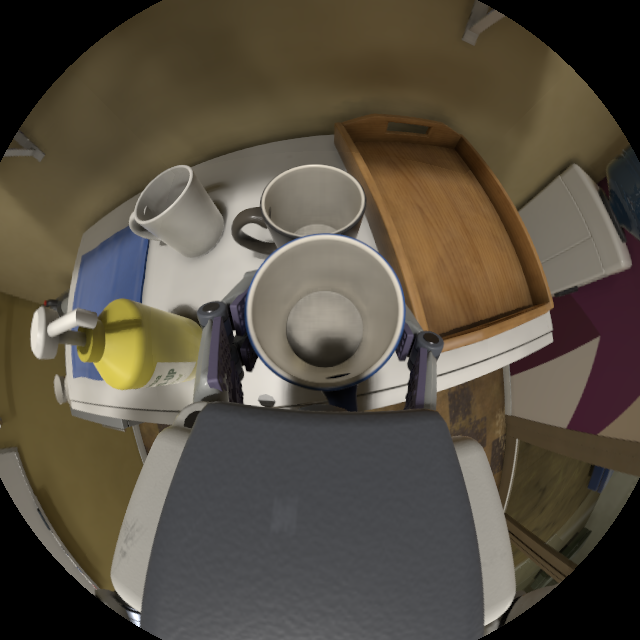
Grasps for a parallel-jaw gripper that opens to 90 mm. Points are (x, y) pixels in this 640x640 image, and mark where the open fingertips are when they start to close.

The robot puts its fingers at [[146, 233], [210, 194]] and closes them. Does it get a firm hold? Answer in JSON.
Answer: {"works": true}

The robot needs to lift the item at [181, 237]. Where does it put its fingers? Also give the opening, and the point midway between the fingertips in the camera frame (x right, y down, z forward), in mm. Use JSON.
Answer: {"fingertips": [[148, 236], [204, 180]], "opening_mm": 90, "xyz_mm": [-161, -126, 178]}

